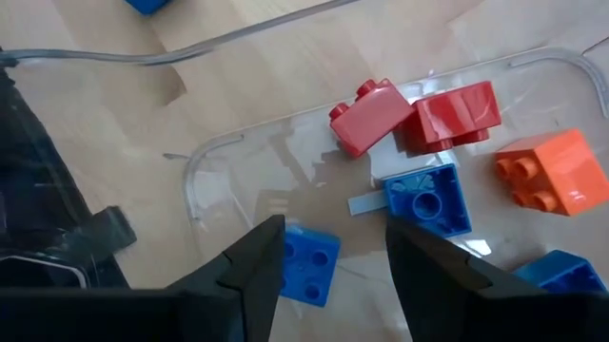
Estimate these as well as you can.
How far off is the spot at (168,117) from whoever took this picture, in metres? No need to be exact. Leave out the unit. 0.18
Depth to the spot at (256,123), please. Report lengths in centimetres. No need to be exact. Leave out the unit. 17
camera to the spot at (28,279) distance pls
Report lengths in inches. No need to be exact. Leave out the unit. 7
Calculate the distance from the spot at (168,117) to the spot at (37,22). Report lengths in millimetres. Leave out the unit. 106
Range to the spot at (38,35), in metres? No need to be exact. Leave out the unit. 0.19
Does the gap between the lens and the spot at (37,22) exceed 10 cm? yes
